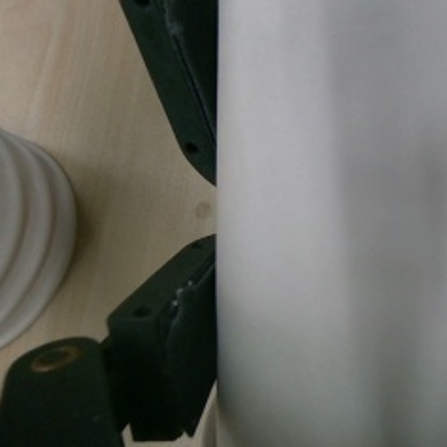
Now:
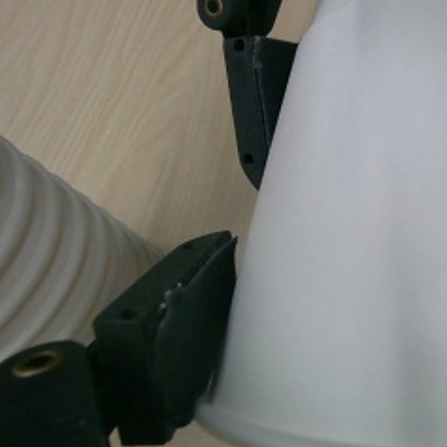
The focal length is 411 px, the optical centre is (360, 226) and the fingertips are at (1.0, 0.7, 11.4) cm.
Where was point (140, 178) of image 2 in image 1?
[17, 54]
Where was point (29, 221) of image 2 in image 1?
out of view
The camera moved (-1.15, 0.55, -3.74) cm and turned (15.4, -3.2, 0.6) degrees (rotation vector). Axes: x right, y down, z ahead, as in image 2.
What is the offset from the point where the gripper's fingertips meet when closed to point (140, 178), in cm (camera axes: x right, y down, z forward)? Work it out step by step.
Match in image 1: (17, 54)
Lens distortion: small
With the camera's turn undone = (17, 54) rotated by (-15.4, 3.2, -0.6) degrees = (74, 181)
Parallax in x = 74 − 140 = -66 px
Pixels from centre = 74 − 360 = -286 px
Depth = (focal length × move right − pixels from centre × move ahead) ÷ parallax = (411 × (-1.15) − (-286) × (-3.74)) ÷ (-66) = (-472.65 − 1069.64) ÷ (-66) = -1542.29 ÷ (-66) = 23.4 cm
Right of the camera ≈ -12.7 cm
Down from the camera ≈ -2.8 cm
From the fingertips = (right, down, depth) − fingertips = (-12.7, -2.8, 23.4) − (1.0, 0.7, 11.4) = (-13.7, -3.5, 12.0) cm
Between the fingers? no
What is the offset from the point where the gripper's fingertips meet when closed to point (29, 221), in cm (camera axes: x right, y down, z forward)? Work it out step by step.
Match in image 1: out of view, so can't triangulate
Estimated depth ≈ 12.3 cm
Right of the camera = (x − centre x) × depth ÷ focal length = (29 − 360) × 12.3 ÷ 411 = -9.9 cm
Down from the camera = (y − centre y) × depth ÷ focal length = (221 − 226) × 12.3 ÷ 411 = -0.1 cm
From the fingertips = (right, down, depth) − fingertips = (-9.9, -0.1, 12.3) − (1.0, 0.7, 11.4) = (-10.9, -0.8, 0.9) cm
Between the fingers? no
